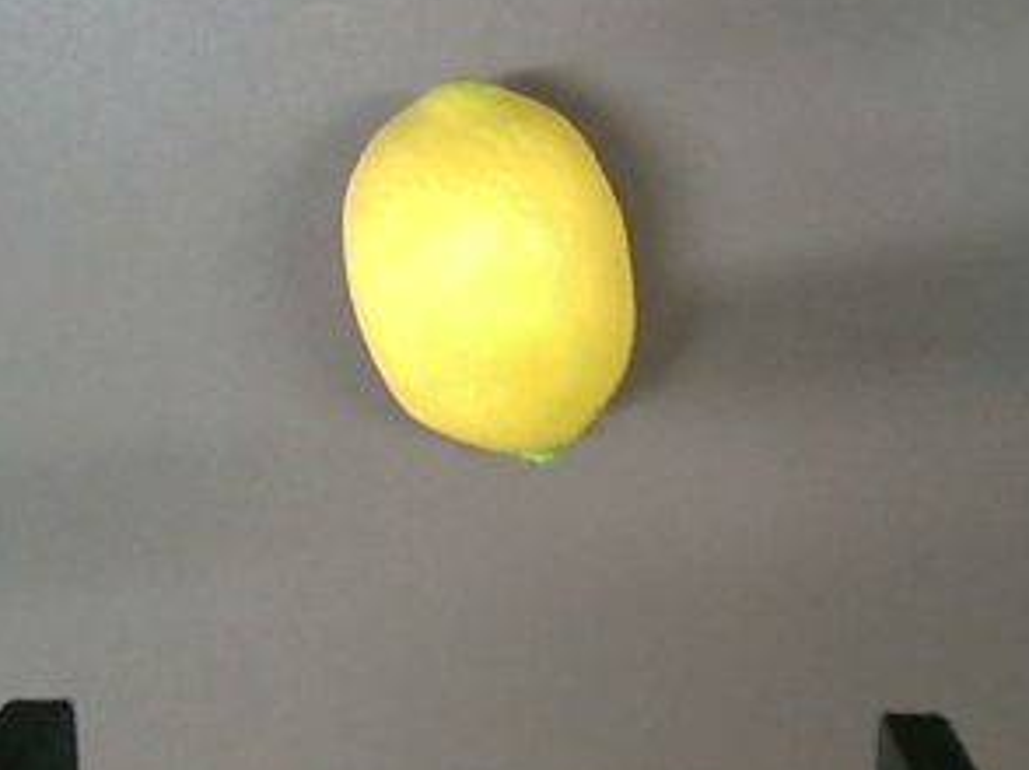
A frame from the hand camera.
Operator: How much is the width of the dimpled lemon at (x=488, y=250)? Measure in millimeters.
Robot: 61 millimeters
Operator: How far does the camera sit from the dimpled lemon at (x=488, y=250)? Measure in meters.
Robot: 0.275 meters
